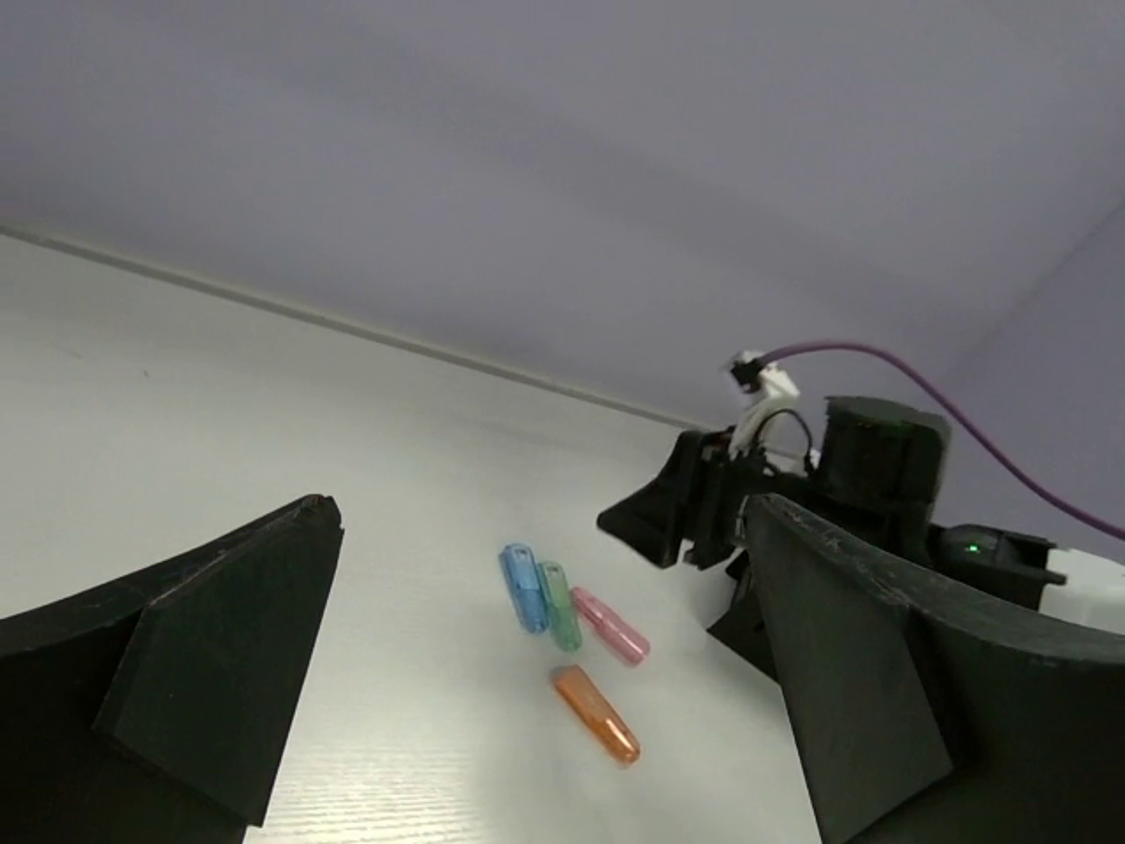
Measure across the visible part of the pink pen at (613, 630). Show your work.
True size ~ 8.2 cm
Edge pixels: (571, 594), (644, 657)
Apparent size = sqrt((644 - 571)**2 + (657 - 594)**2) = 96 px
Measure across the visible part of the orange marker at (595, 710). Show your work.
True size ~ 8.5 cm
Edge pixels: (560, 669), (635, 758)
Apparent size = sqrt((635 - 560)**2 + (758 - 669)**2) = 116 px
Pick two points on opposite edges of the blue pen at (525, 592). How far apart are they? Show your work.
True size ~ 8.2 cm
Edge pixels: (513, 543), (535, 632)
Apparent size = sqrt((535 - 513)**2 + (632 - 543)**2) = 92 px
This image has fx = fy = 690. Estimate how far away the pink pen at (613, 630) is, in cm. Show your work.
Distance = focal length * true size / apparent size = 690 * 8.2 / 96 = 58.9 cm
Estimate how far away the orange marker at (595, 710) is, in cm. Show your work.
Distance = focal length * true size / apparent size = 690 * 8.5 / 116 = 50.6 cm
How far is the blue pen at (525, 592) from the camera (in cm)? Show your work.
Distance = focal length * true size / apparent size = 690 * 8.2 / 92 = 61.5 cm
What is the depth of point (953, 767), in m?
0.071
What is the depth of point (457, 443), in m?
0.690
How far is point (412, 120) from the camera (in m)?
0.644
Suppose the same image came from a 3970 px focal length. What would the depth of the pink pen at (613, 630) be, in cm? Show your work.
Distance = focal length * true size / apparent size = 3970 * 8.2 / 96 = 339.1 cm
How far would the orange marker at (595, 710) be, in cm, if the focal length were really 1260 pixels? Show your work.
Distance = focal length * true size / apparent size = 1260 * 8.5 / 116 = 92.3 cm
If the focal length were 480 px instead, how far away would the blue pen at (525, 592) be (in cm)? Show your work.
Distance = focal length * true size / apparent size = 480 * 8.2 / 92 = 42.8 cm
